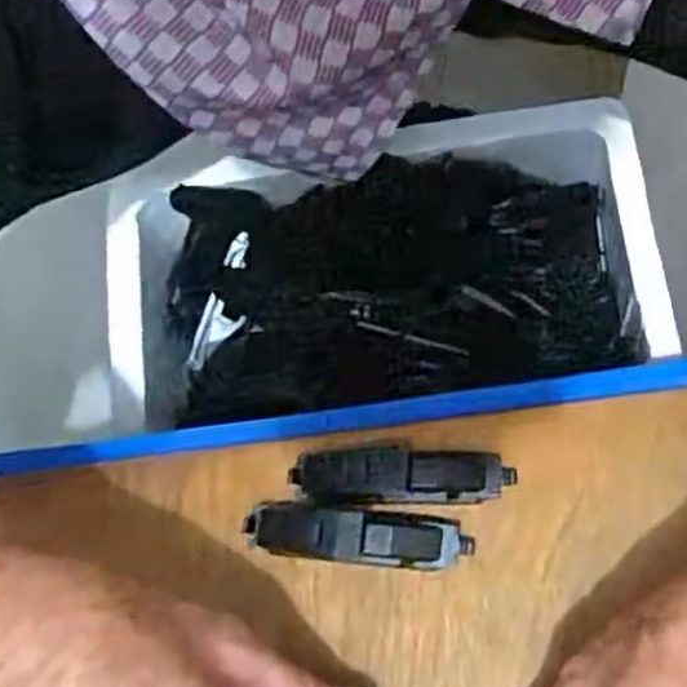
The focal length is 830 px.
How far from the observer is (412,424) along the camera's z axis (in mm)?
333

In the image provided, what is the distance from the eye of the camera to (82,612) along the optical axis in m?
0.24

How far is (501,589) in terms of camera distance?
0.982 ft

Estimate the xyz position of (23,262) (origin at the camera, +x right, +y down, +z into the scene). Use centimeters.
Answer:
(-24.6, -6.3, 74.4)

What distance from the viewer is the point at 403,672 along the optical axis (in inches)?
11.78

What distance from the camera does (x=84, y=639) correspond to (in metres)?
0.24

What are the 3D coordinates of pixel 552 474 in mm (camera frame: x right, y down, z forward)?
(82, 51, 308)

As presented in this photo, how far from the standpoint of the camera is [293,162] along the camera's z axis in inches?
17.11

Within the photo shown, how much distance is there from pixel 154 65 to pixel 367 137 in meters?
0.10

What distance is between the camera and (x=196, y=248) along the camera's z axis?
1.687 feet

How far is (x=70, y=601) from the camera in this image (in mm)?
243

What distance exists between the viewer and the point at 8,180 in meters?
0.42

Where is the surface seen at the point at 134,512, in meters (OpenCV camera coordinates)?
(-0.075, 0.065, 0.338)
